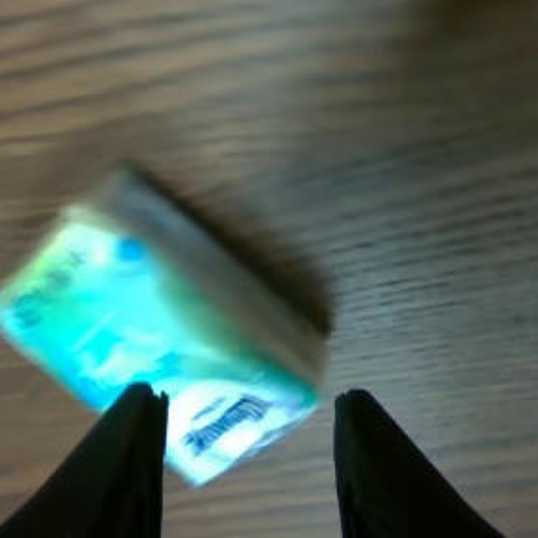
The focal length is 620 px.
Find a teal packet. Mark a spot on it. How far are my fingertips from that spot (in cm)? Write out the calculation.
Where the fingertips would meet: pixel (263, 419), depth: about 9.5 cm
Teal packet: pixel (131, 305), depth: about 14.0 cm
Ahead = object depth - fingertip depth = 14.0 - 9.5 = 4.5 cm
Right of the fingertips: about -3.0 cm
Down from the fingertips: about -0.9 cm
Straight-line distance = sqrt(ahead^2 + right^2 + down^2) = sqrt(4.5^2 + (-3.0)^2 + (-0.9)^2) = 5.5 cm
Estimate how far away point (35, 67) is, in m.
0.150
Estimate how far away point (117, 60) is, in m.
0.145
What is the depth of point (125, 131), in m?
0.153
